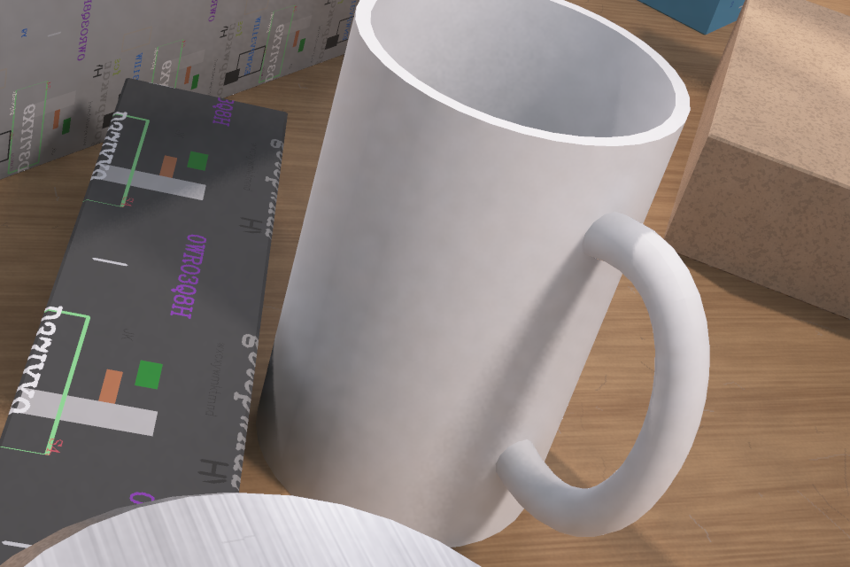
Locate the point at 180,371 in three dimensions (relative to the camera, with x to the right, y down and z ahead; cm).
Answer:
(-5.0, 1.8, 27.9)

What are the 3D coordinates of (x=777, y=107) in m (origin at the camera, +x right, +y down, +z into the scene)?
(0.116, -0.058, 0.448)

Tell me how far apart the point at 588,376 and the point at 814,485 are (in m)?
0.066

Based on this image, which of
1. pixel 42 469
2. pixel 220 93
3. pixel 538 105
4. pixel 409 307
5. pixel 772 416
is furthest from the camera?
pixel 220 93

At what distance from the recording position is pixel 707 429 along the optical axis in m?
0.368

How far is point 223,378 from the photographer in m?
0.281

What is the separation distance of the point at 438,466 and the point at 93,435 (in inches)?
2.90

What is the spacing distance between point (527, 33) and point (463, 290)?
7.2cm

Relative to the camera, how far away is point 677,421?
252 mm

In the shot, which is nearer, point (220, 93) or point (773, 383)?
point (773, 383)

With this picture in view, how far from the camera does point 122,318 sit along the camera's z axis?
11.35 inches

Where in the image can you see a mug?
(481, 270)

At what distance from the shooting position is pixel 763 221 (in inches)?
16.77

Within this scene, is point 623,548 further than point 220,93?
No

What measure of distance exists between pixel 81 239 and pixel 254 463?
0.064 meters

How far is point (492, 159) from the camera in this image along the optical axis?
0.248 meters

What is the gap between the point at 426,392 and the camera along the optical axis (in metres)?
0.279

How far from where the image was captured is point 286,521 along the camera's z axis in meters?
0.147
